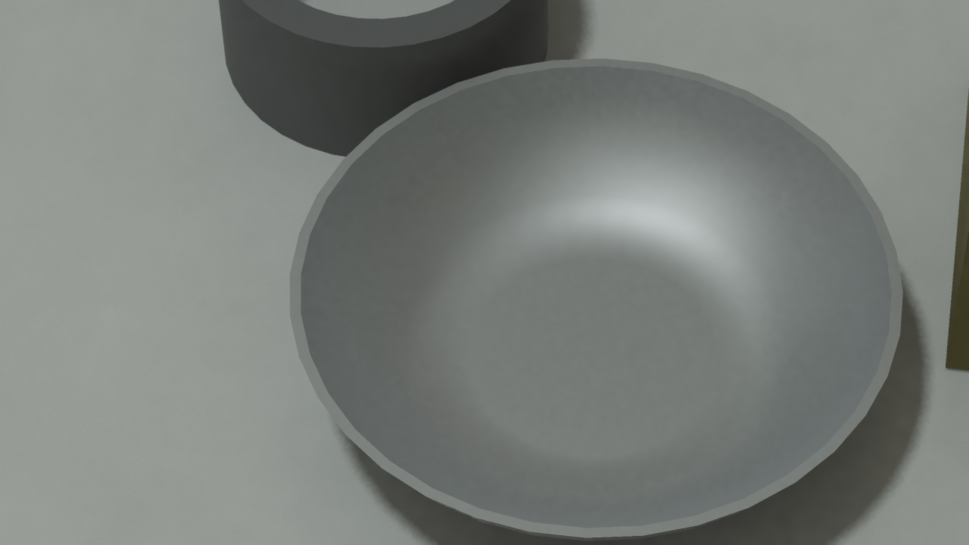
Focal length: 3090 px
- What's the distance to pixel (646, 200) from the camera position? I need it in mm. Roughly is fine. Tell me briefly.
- 881 millimeters from the camera.
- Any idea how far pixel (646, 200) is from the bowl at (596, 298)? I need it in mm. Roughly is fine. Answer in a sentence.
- It comes to 35 millimeters.
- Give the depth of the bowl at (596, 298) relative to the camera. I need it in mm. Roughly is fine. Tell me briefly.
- Close to 865 millimeters.
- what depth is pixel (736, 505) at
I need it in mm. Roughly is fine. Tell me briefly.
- Somewhere near 782 millimeters.
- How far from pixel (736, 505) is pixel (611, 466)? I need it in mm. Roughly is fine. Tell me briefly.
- 56 millimeters or so.
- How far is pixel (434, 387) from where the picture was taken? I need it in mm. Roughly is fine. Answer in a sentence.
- The depth is 846 millimeters.
